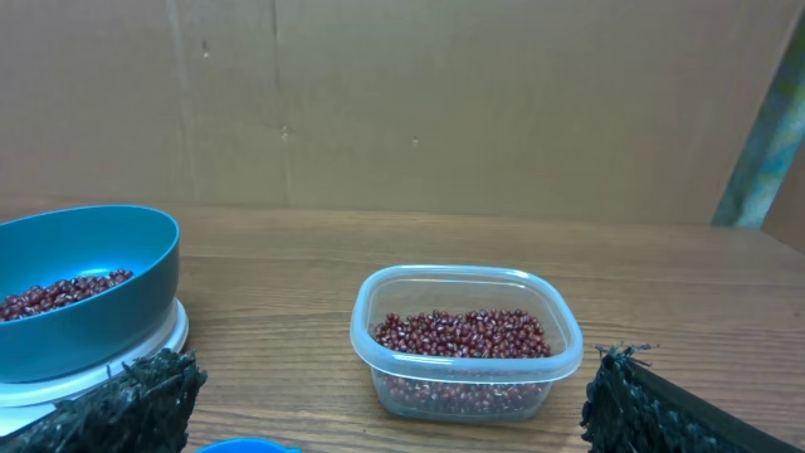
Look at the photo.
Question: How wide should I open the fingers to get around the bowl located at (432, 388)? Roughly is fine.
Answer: 0.15 m

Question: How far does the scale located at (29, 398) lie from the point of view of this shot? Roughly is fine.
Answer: I'd say 0.26 m.

